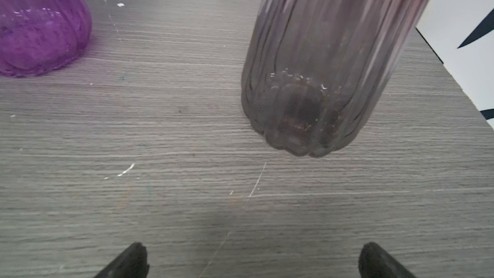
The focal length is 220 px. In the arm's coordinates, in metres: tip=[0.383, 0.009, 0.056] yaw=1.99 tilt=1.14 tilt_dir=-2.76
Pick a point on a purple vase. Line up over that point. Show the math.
Purple vase: pixel (21, 15)
Where the gripper would land: (247, 271)
Gap right in the image ≈ -0.180 m
Gap up in the image ≈ 0.152 m
Image right, in the arm's axes = (cos(yaw), sin(yaw)) = (cos(1.99), sin(1.99)) = (-0.407, 0.913)
Image up, in the arm's axes = (-sin(yaw), cos(yaw)) = (-0.913, -0.407)
Move = gap right × image right + gap up × image up = -0.180 × (-0.407, 0.913) + 0.152 × (-0.913, -0.407) = (-0.066, -0.226) m
New position = tip + move = (0.383, 0.009) + (-0.066, -0.226) = (0.317, -0.217) m
Distance to move = √((-0.066)² + (-0.226)²) = 0.235 m
Lined up before the move (within 0.02 m)? 0.235 ≥ 0.02, so no
